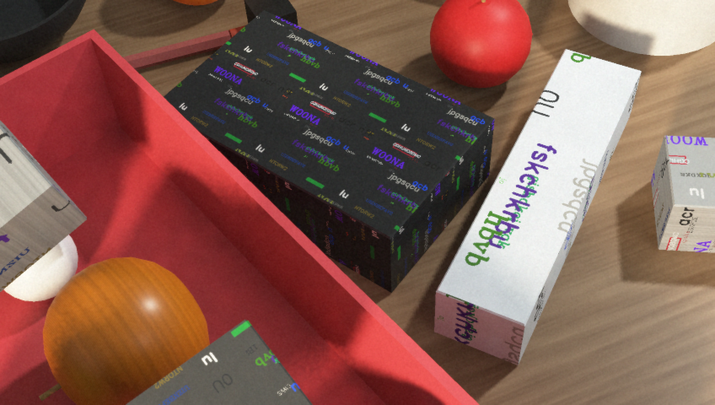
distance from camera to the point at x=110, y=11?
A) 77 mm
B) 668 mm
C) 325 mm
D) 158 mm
B
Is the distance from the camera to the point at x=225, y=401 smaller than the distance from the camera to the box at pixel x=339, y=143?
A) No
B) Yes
B
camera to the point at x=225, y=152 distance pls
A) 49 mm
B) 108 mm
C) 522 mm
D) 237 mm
C
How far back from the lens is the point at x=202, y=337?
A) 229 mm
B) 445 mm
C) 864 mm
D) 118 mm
B
